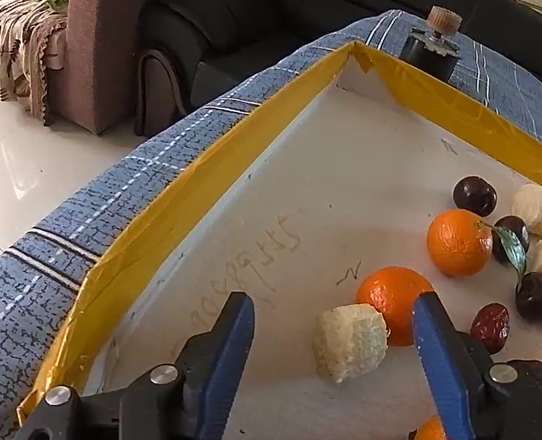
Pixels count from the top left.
Relative to the camera, the point at (421, 16) sits at a depth of 120.2 cm.
The image puts the point at (40, 208) at a depth of 109.0 cm.
Relative to the camera, the point at (400, 297) sits at a depth of 13.6 cm.
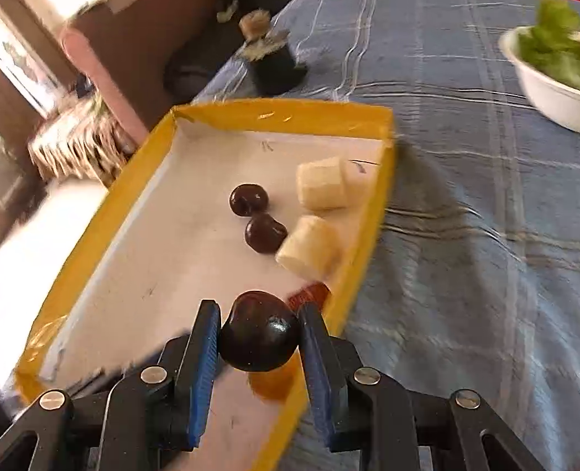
Relative to the camera, the point at (459, 77) sits at a depth of 27.8 cm.
The image puts the point at (81, 266) at a depth of 26.5 cm.
Relative to the camera, the point at (407, 364) sits at a depth of 17.3 cm.
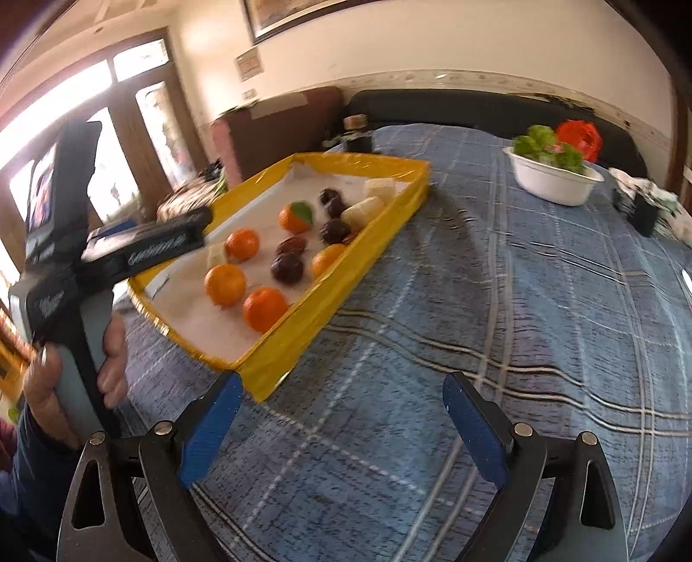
Relative to the camera, the point at (142, 209) sits at a depth of 221.0 cm.
The image puts the point at (399, 362) at a depth of 15.9 cm.
Relative to the camera, the point at (193, 245) sits at a depth of 13.4 cm.
